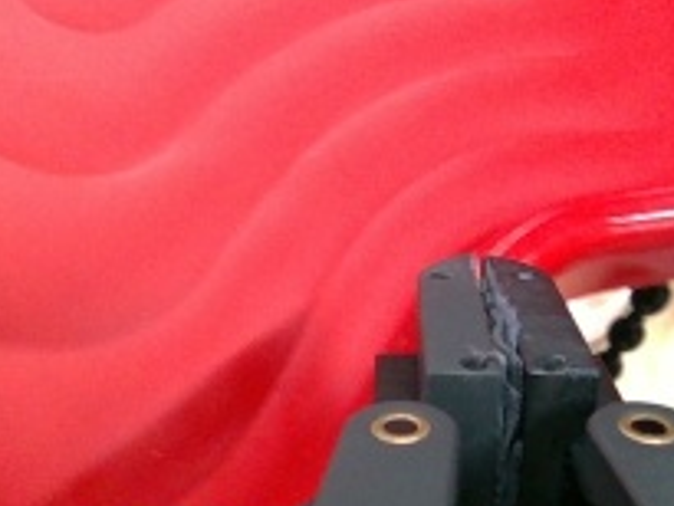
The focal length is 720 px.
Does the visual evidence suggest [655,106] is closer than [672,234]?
No

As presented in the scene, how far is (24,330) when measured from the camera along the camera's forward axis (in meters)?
0.131

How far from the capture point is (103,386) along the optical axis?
132mm

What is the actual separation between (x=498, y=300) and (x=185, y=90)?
0.082 m

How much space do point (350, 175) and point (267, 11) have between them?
4.0cm

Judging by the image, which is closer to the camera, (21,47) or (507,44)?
(21,47)

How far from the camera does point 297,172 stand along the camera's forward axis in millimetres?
155

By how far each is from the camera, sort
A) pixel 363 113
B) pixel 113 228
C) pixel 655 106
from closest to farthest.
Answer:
pixel 113 228 → pixel 363 113 → pixel 655 106

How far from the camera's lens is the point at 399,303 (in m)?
0.145

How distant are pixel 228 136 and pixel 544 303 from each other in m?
0.080

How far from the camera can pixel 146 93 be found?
0.147 m

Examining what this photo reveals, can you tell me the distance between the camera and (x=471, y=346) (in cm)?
8.7

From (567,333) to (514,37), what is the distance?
114 mm

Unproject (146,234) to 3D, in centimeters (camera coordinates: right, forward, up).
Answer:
(-3.6, 14.1, 0.3)

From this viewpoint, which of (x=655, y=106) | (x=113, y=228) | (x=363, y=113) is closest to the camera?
(x=113, y=228)

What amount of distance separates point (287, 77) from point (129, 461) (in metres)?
0.085

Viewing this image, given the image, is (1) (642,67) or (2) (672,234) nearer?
(2) (672,234)

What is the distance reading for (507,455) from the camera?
0.084 metres

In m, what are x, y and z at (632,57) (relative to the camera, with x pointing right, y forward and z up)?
(0.081, 0.191, 0.053)

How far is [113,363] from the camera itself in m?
0.134

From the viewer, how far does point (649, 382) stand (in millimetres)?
486

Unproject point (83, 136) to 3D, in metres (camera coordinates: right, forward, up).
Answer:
(-0.047, 0.141, 0.022)

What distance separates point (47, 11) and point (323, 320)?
0.257 feet
